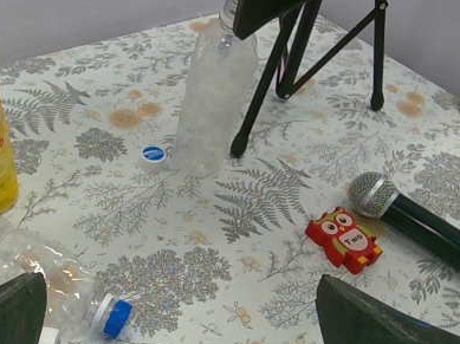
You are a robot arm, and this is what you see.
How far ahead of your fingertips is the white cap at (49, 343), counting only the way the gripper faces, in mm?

Approx. 68 millimetres

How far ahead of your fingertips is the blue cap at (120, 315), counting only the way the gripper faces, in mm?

Approx. 104 millimetres

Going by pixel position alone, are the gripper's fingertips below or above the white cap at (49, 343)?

Above

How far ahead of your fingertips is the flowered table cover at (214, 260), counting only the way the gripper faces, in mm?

Approx. 188 millimetres

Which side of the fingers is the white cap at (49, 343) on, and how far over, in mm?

Left: 98 millimetres

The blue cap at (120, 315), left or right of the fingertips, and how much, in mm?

Left: 52 millimetres

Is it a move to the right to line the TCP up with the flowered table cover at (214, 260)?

Yes

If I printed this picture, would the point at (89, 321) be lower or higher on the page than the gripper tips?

Lower

